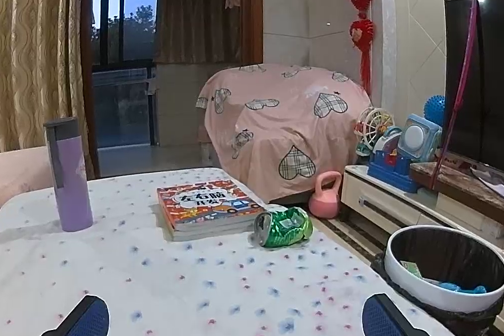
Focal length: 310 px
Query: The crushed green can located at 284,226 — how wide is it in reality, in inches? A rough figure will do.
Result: 4 inches
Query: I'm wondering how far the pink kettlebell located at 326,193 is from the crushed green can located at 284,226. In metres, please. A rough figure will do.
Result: 1.28 metres
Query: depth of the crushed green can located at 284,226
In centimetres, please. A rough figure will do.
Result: 48 centimetres
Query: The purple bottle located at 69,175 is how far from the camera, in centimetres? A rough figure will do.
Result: 46 centimetres
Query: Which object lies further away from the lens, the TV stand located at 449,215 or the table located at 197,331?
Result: The TV stand
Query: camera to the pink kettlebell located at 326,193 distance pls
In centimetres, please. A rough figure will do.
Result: 168 centimetres
